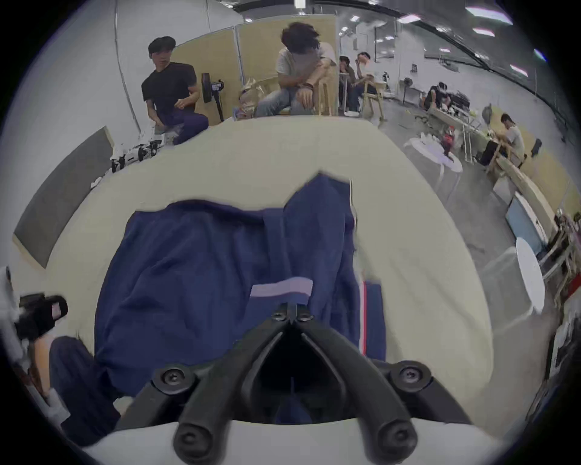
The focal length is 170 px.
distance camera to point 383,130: 80.1 in
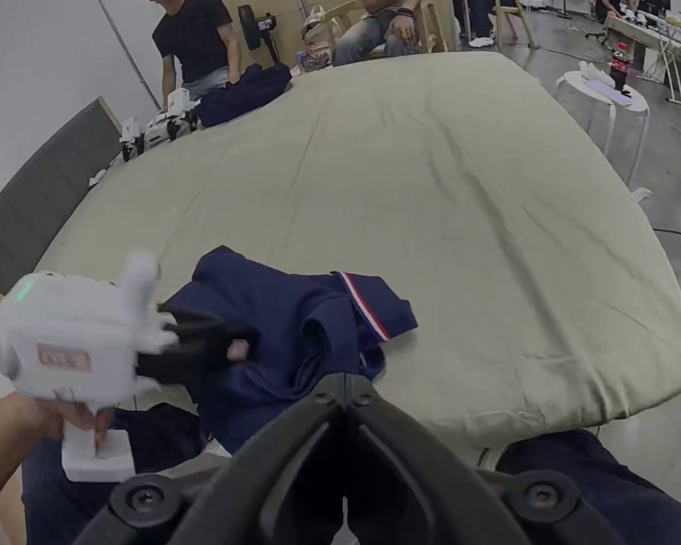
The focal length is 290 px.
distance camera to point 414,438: 2.7 in
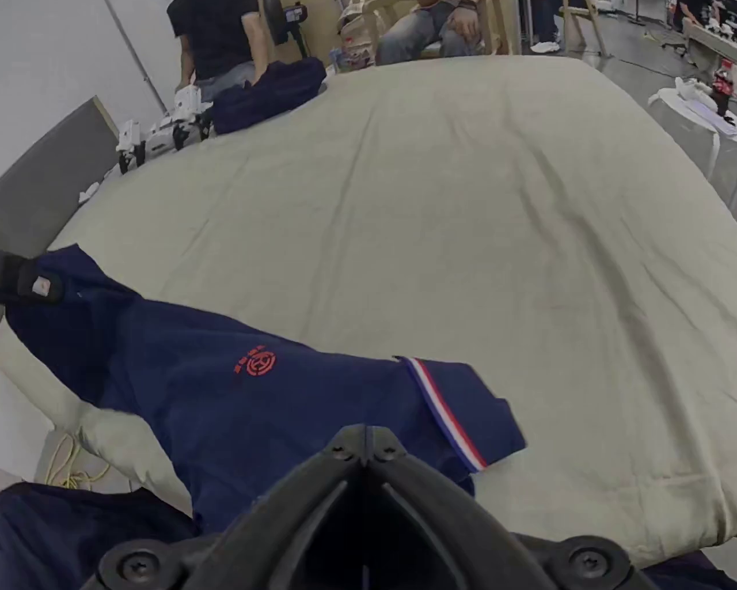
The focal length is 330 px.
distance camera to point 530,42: 83.8 in
